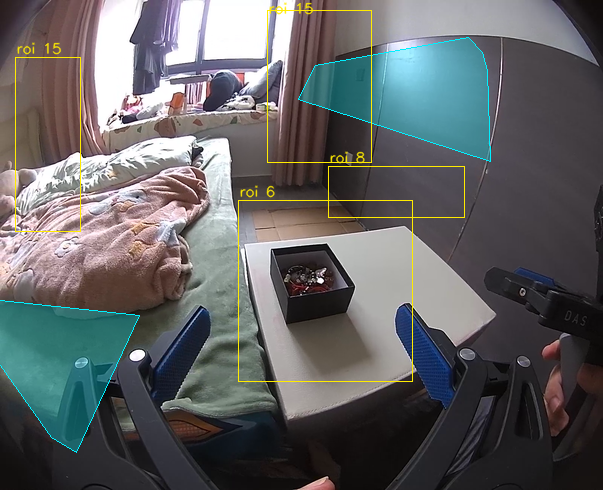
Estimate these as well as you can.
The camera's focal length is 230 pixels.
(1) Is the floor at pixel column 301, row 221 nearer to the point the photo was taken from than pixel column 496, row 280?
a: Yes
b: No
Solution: b
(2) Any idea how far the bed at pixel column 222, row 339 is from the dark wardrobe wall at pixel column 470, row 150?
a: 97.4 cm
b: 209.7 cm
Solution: a
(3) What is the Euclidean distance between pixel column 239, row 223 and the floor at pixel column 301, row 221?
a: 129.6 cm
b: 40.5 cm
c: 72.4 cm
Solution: b
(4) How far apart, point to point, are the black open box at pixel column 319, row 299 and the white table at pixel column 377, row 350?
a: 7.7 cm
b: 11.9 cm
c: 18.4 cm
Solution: b
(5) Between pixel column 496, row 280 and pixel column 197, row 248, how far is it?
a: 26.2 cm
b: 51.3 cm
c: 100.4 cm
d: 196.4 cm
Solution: b
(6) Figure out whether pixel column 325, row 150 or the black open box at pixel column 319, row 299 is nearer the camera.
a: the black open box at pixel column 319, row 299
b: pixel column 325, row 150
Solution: a
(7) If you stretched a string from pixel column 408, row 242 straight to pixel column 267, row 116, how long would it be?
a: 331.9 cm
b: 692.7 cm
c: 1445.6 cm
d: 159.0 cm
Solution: d
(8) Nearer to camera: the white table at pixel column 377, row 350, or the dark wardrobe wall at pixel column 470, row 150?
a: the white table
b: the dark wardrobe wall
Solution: a
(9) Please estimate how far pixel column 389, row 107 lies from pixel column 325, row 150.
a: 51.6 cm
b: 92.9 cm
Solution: b
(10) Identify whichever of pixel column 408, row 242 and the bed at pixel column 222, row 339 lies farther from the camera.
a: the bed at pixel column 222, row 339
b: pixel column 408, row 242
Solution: b
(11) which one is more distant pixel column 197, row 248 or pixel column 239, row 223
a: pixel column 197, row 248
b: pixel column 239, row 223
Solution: b
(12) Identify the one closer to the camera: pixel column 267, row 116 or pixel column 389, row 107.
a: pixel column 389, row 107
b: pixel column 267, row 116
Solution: a
